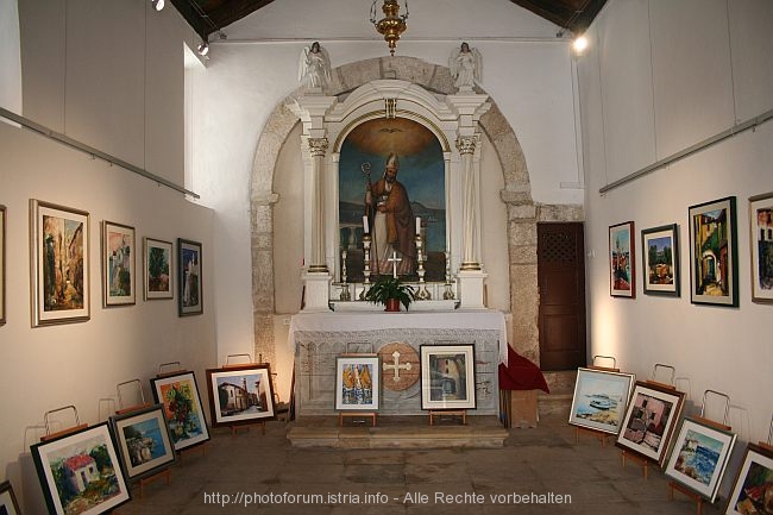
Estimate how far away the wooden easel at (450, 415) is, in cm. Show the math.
Edges: (428, 417), (466, 417)
Real size ≈ 40.0 cm
Apparent size = 466 − 428 = 38 px
Focal length ≈ 650 px
Distance = focal length × real size ÷ apparent size = 650 × 40.0 ÷ 38 = 684.2 cm
